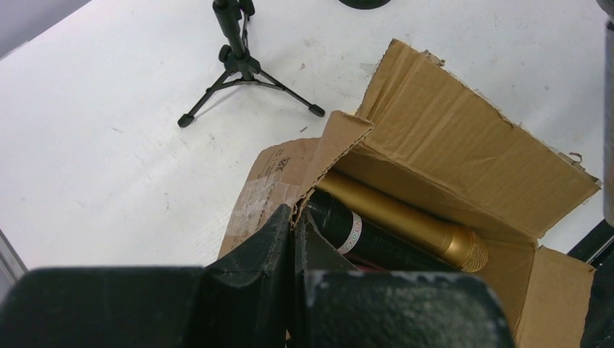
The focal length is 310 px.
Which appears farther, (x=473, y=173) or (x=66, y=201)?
(x=66, y=201)

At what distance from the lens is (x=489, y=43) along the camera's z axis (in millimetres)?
447

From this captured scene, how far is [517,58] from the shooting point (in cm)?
44.4

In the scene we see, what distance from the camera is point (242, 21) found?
17.60 inches

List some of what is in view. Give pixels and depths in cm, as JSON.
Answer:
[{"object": "open cardboard box", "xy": [463, 145], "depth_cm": 21.3}]

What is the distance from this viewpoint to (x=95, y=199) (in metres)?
0.412

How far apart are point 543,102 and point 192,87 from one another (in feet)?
1.611

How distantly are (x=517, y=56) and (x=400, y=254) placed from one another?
0.372m

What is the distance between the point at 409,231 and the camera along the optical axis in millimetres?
280

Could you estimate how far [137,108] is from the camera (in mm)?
431

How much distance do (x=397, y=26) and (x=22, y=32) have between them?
533 millimetres

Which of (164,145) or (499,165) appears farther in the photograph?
(164,145)

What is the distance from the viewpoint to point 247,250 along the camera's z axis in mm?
90

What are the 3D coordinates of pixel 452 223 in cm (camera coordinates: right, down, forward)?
(14.2, 4.4, 30.1)

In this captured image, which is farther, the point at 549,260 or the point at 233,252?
the point at 549,260

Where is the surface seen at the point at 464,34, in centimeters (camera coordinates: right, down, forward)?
(23.1, -20.8, 45.0)

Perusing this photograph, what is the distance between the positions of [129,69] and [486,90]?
0.504 metres

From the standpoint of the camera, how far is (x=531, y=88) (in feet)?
1.434
